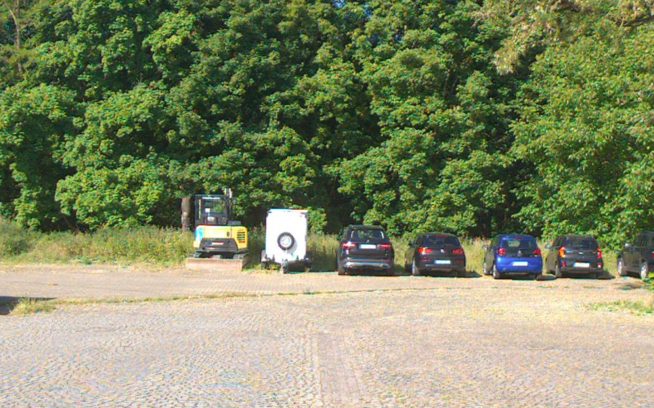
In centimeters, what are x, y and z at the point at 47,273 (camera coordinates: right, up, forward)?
(-907, -213, 3529)

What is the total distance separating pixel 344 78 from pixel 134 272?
19.0 m

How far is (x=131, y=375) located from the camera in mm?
11805

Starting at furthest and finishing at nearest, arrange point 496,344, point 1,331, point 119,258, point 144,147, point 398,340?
point 144,147 > point 119,258 > point 1,331 > point 398,340 > point 496,344

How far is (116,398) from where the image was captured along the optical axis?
1016 cm

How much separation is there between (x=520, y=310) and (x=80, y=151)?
3028 cm

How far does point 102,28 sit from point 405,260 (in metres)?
18.6

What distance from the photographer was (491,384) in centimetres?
1153

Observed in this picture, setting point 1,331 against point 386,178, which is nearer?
point 1,331

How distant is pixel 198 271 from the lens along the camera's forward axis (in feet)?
122

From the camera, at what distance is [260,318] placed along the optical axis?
1968 cm

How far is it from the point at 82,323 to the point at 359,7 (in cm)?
3597

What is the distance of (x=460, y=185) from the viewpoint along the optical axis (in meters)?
48.6

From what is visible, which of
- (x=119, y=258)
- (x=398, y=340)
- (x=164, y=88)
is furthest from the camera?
(x=164, y=88)

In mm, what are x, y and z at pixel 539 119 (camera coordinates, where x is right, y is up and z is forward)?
(9332, 3524, 48091)

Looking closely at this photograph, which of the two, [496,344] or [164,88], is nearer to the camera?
[496,344]

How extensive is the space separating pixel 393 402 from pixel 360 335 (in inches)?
258

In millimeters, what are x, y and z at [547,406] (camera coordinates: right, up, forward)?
(2028, -1776, 10016)

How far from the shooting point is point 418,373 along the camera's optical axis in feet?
41.5

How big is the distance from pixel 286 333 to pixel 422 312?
17.6ft

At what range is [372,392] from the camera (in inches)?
451

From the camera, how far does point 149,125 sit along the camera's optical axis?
168ft

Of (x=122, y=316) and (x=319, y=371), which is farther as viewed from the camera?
(x=122, y=316)
